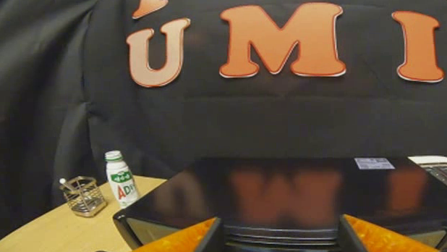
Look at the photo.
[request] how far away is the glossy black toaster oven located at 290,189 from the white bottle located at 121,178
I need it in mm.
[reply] 413 mm
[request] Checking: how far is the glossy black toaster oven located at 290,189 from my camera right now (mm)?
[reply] 232 mm
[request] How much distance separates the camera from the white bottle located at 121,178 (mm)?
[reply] 499 mm
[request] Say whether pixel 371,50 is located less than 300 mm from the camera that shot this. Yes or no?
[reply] no
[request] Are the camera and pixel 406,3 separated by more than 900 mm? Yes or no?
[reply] no
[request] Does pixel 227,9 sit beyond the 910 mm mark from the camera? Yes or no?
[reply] no
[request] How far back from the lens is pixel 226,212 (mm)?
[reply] 198 mm
